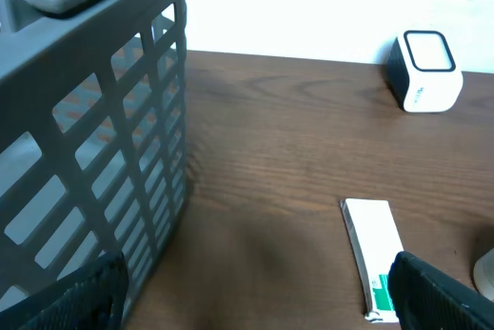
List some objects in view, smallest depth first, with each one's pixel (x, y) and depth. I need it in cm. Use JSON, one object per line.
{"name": "white rectangular box", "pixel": [375, 240], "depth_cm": 31.6}
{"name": "white cube device", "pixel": [424, 75], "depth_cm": 45.5}

